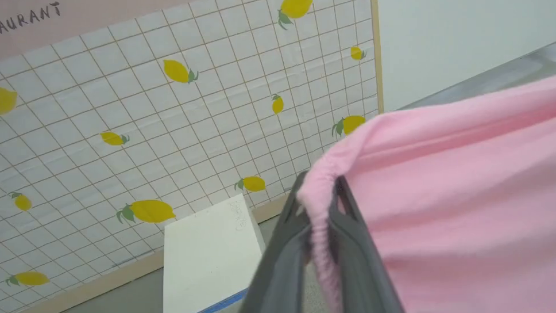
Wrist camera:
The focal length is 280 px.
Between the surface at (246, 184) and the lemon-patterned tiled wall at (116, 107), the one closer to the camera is the lemon-patterned tiled wall at (116, 107).
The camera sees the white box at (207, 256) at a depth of 66.8 cm.
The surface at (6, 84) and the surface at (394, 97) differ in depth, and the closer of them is the surface at (6, 84).
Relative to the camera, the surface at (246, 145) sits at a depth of 73.1 cm.
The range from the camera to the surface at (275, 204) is 86.5 cm.
